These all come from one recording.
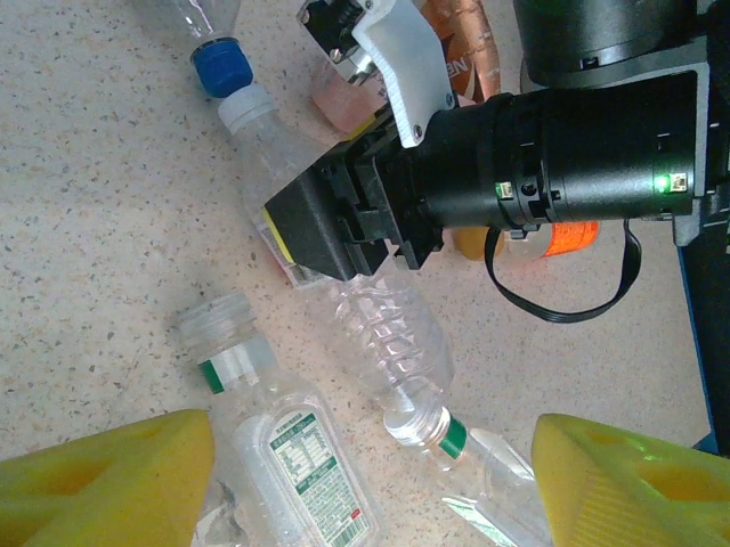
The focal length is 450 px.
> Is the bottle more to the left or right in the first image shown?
right
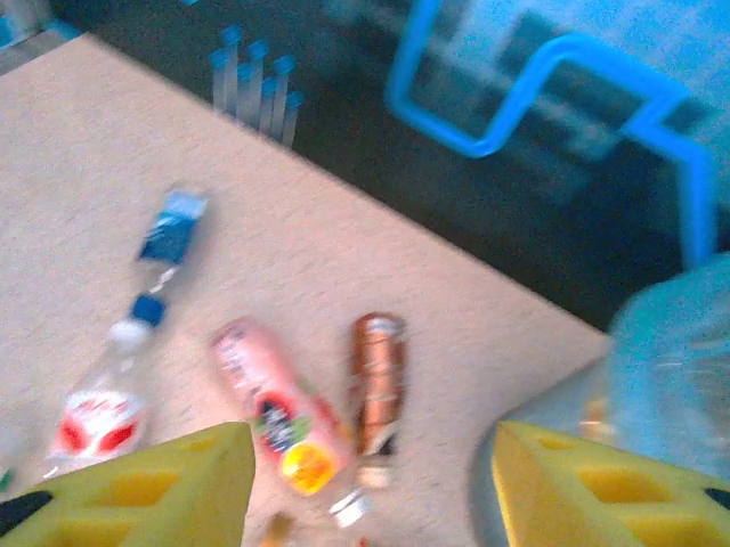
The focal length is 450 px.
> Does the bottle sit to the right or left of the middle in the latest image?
left
